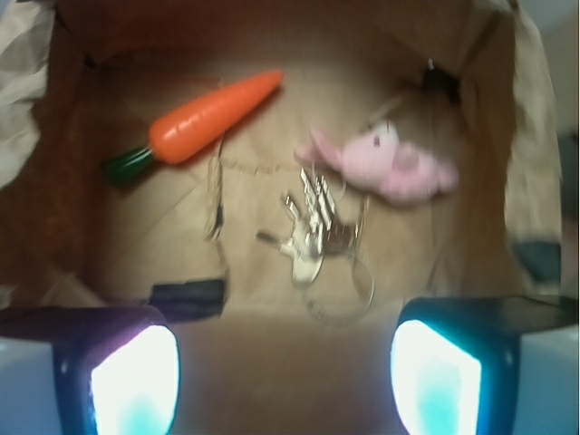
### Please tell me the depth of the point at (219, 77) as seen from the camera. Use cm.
21 centimetres

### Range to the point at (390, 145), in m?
0.18 metres

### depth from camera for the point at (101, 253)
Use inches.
8 inches

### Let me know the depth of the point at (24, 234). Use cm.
16 centimetres

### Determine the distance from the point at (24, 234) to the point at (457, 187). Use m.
0.27 metres

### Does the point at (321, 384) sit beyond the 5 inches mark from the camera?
Yes

